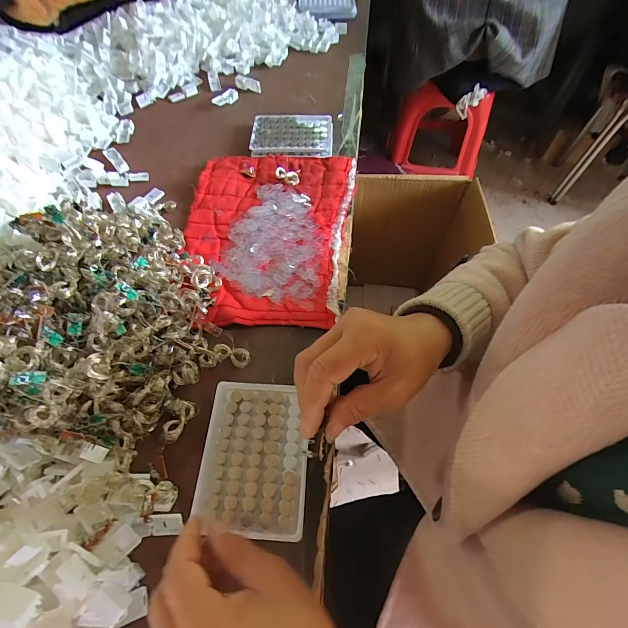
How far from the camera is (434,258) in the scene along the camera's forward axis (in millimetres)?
1054

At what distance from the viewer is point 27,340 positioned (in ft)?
0.900

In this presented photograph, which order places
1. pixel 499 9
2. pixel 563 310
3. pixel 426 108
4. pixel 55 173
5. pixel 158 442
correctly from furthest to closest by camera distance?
pixel 426 108 > pixel 499 9 > pixel 55 173 > pixel 158 442 > pixel 563 310

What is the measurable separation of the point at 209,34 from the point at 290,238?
0.565 m

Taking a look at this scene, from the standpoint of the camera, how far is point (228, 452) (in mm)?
308

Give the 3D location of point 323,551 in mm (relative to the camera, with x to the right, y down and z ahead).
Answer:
(8, 202, 285)

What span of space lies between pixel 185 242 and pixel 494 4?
1090 mm

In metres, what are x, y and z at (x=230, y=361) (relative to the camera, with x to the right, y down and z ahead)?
(-0.091, 0.052, 0.367)

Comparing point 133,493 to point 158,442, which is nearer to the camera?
point 133,493

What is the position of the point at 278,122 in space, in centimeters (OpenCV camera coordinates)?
(-5.9, -32.0, 56.1)

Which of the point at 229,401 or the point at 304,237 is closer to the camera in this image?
the point at 229,401

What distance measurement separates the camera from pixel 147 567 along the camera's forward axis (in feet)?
0.929

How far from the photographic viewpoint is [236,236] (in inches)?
17.73

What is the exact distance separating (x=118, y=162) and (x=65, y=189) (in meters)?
0.088

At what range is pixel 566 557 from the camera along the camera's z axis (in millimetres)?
180

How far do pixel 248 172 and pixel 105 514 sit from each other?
0.453 meters

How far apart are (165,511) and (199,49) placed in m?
0.825

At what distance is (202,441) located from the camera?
13.14 inches

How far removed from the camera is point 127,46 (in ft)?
2.149

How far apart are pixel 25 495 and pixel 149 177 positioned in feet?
1.466

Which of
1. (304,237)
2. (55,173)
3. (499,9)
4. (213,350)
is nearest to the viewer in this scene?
(213,350)

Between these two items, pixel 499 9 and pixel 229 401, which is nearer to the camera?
pixel 229 401

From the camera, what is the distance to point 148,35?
0.636 meters
